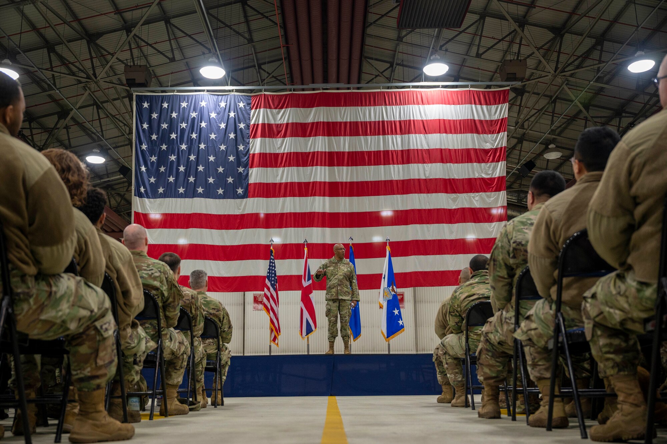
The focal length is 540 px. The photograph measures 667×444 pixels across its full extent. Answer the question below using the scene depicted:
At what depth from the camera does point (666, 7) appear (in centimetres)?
1016

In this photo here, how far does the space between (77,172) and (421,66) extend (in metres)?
12.4

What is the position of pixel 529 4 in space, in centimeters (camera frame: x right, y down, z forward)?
(390, -433, 1077)

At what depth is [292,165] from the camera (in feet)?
30.1

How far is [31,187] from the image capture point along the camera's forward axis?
5.31ft

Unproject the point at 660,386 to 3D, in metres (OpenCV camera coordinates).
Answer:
(1.54, 0.77, 2.55)

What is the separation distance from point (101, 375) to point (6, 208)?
70 cm

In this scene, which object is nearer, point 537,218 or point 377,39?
point 537,218

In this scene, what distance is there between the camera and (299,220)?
8.95 metres

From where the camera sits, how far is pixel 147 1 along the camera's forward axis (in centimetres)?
1062

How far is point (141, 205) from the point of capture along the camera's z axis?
8930 mm

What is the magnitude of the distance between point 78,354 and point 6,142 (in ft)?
2.56

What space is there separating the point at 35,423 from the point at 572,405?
2.64 m

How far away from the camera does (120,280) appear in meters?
2.48

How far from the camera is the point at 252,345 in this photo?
42.3 ft

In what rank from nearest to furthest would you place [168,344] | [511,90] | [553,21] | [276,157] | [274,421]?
1. [274,421]
2. [168,344]
3. [276,157]
4. [553,21]
5. [511,90]

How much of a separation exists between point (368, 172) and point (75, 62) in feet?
24.0

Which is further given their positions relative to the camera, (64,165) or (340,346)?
(340,346)

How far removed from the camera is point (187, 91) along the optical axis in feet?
32.1

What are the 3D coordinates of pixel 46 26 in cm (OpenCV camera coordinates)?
(-552, -376, 1045)

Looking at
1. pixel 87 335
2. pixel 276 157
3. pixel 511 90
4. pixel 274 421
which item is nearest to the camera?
pixel 87 335

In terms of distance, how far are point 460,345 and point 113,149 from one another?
14438 mm

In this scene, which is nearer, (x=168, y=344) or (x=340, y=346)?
(x=168, y=344)
